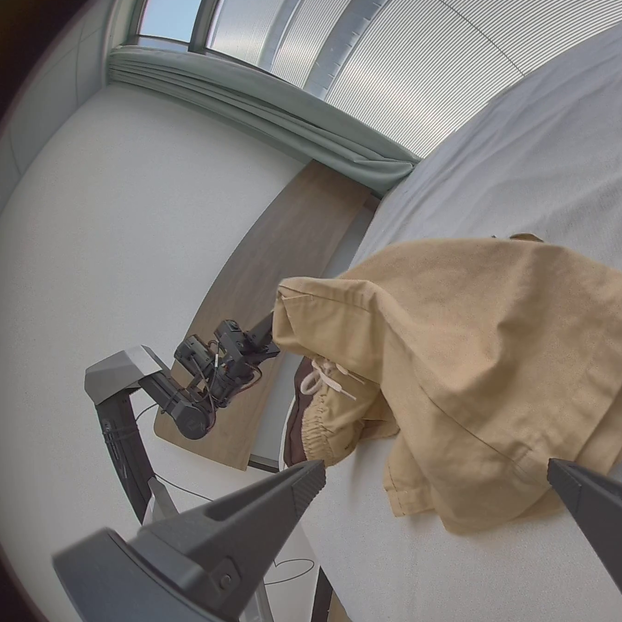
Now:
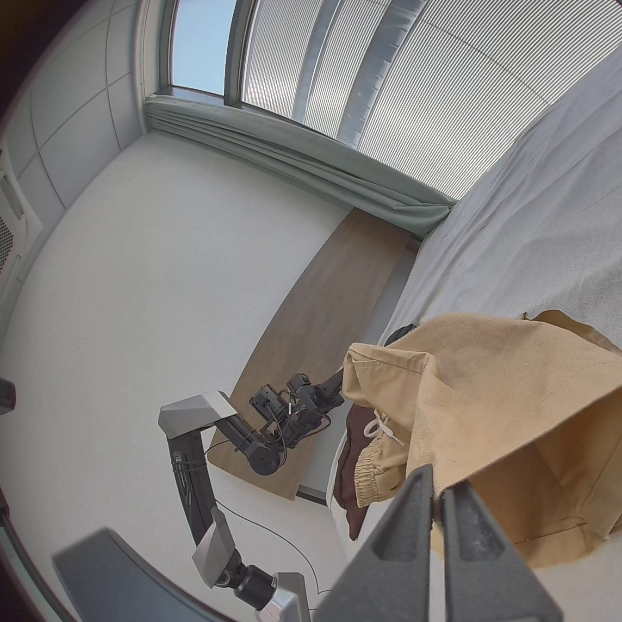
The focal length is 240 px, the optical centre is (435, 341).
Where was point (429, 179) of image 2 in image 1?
[395, 134]
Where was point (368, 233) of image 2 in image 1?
[325, 187]
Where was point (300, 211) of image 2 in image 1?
[254, 161]
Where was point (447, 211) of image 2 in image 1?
[410, 168]
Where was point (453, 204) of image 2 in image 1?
[417, 162]
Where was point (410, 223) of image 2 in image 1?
[370, 178]
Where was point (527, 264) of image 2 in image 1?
[492, 205]
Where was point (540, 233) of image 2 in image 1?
[507, 177]
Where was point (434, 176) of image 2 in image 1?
[400, 132]
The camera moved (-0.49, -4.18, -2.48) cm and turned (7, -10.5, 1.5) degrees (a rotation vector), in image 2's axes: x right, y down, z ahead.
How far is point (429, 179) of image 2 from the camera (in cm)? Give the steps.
Same point in image 1: (395, 134)
Lens distortion: too large to triangulate
Depth by eye ≈ 112.2 cm
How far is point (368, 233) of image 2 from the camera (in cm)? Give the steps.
Same point in image 1: (325, 187)
Lens distortion: too large to triangulate
Depth by eye ≈ 126.7 cm
